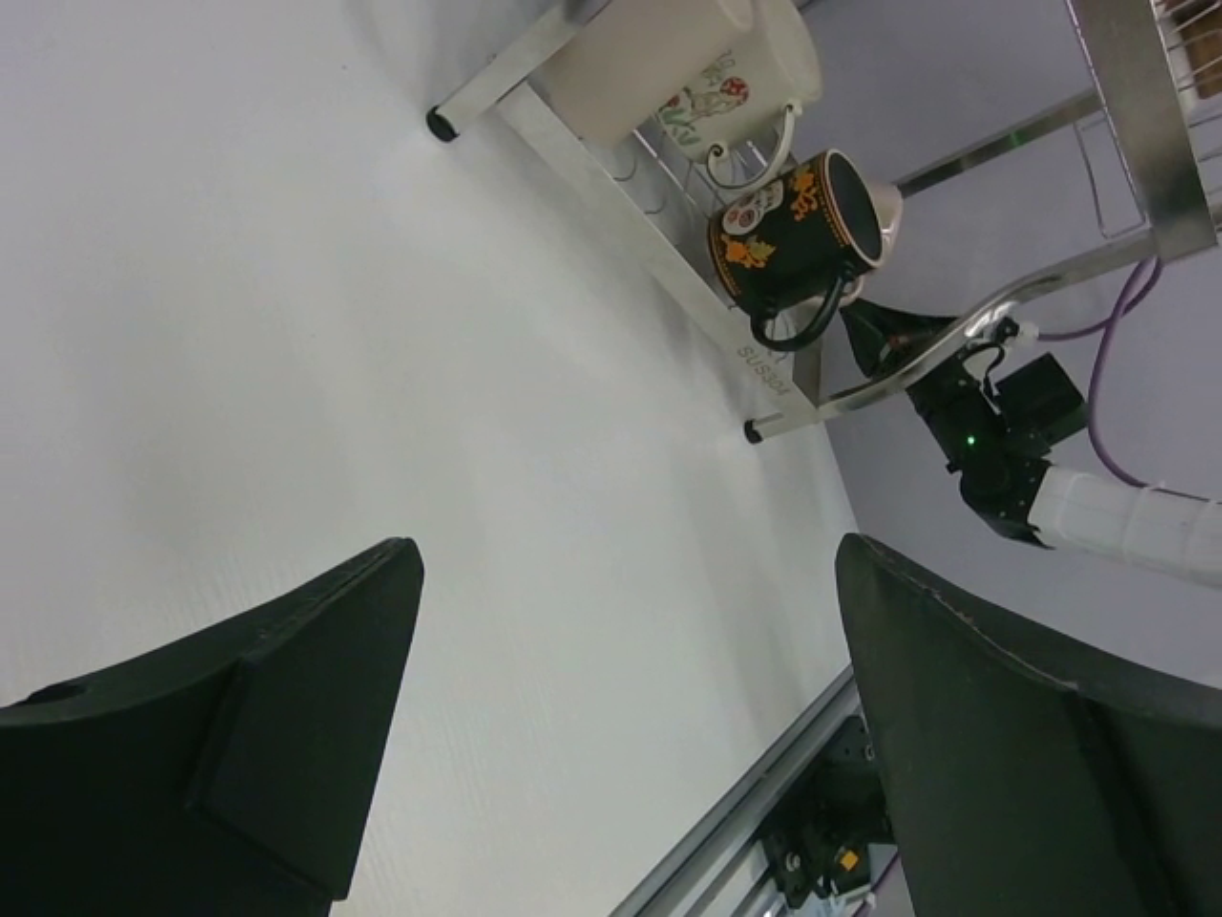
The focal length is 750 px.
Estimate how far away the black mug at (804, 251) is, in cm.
61.3
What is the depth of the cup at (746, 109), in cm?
61.4
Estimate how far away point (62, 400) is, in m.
0.298
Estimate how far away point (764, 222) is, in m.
0.596
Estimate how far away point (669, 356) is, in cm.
63.7
